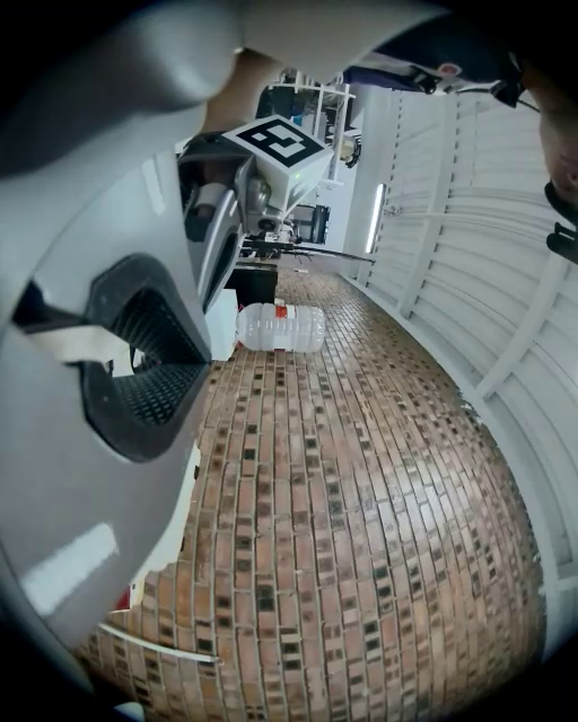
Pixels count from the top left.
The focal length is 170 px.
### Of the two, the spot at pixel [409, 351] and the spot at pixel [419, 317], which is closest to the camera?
The spot at pixel [409, 351].

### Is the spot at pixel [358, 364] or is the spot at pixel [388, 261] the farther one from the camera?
The spot at pixel [388, 261].

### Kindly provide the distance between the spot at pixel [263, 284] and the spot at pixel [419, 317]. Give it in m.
1.99 meters.

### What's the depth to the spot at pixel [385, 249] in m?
2.47 meters.

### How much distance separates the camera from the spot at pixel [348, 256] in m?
0.99 meters.

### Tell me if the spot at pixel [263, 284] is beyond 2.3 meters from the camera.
No.

